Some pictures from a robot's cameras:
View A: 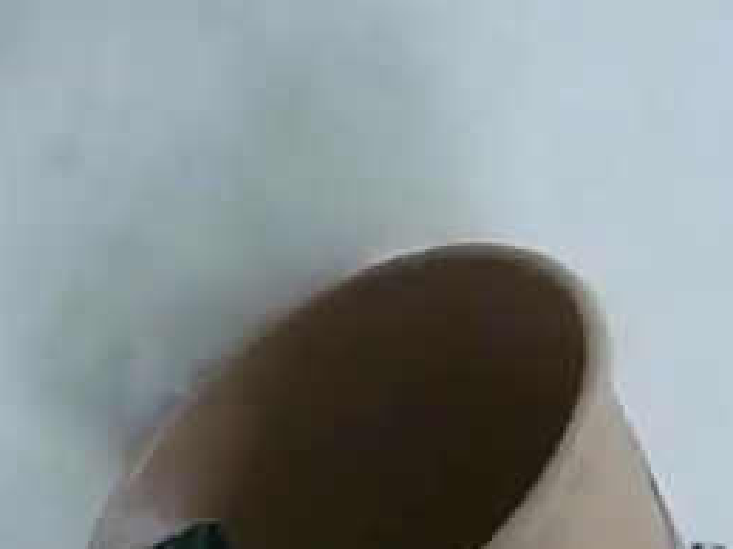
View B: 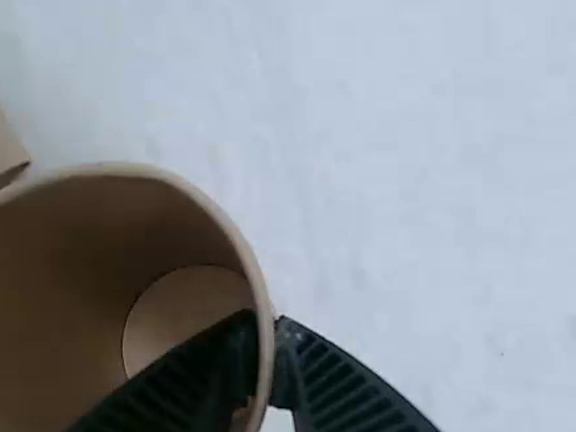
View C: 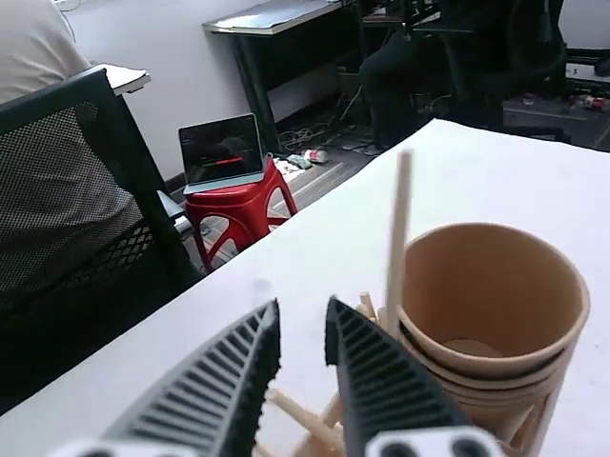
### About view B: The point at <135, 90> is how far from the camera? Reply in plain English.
About 24.1 centimeters.

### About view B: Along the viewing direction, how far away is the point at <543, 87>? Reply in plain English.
The point at <543, 87> sits about 24.2 centimeters away.

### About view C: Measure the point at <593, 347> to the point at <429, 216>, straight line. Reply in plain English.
About 20.2 centimeters apart.

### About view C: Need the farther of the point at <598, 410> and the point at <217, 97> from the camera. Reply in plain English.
The point at <217, 97> lies farther out.

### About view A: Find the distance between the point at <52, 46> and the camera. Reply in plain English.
18.1 centimeters from the camera.

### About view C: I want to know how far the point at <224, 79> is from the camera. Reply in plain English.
It's 210.4 centimeters away.

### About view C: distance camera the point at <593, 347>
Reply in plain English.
About 33.0 centimeters from the camera.

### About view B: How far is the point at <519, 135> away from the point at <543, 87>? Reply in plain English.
About 2.0 centimeters.

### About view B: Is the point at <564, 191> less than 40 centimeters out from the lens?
Yes.

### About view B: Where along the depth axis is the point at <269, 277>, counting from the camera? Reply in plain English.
About 25.3 centimeters from the camera.

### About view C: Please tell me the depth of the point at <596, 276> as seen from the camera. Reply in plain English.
38.2 centimeters from the camera.

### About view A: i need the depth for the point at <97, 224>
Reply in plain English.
It's about 19.0 centimeters away.

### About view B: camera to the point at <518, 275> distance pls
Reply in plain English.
The camera is 25.6 centimeters from the point at <518, 275>.

